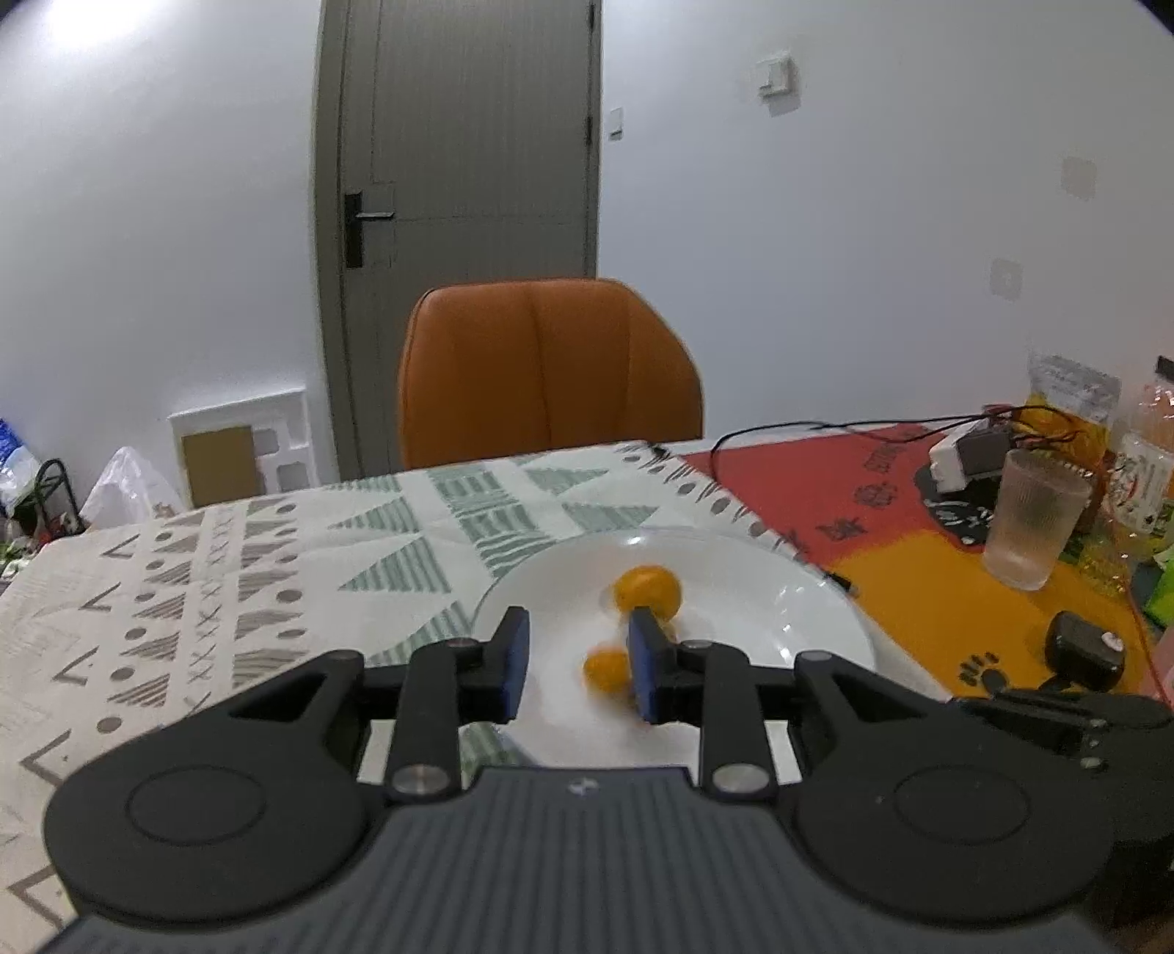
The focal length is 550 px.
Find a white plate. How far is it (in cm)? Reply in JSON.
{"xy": [748, 597], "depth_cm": 32.0}
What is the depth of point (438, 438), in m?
0.671
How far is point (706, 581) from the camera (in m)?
0.333
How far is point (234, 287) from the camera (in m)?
1.276
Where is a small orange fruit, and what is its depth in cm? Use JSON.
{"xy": [654, 588], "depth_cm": 30.3}
